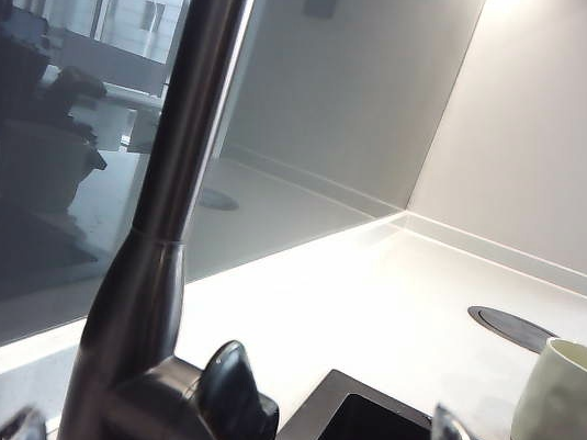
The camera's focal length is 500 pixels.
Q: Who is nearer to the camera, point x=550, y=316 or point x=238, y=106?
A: point x=238, y=106
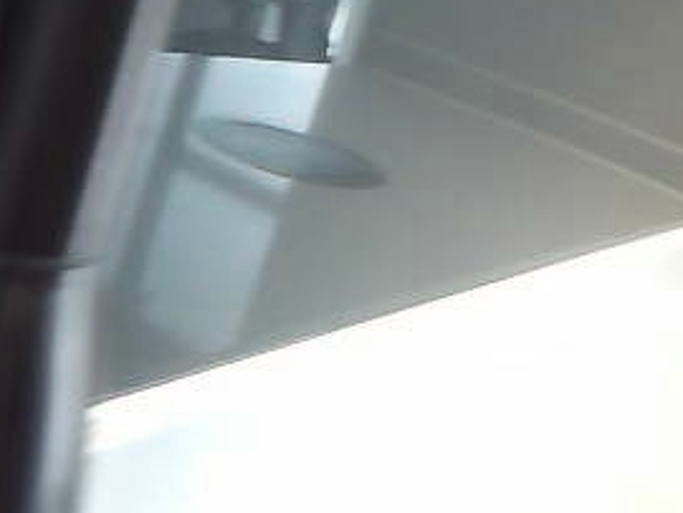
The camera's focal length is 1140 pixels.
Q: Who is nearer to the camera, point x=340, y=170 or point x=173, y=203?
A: point x=173, y=203
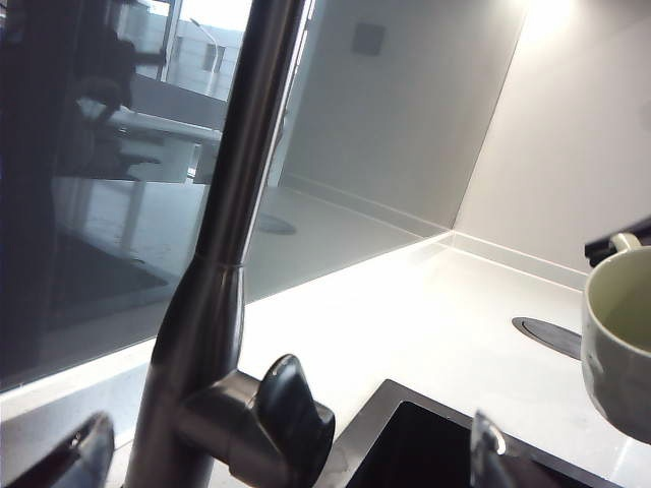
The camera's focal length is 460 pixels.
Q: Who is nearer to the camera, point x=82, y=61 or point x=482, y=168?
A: point x=82, y=61
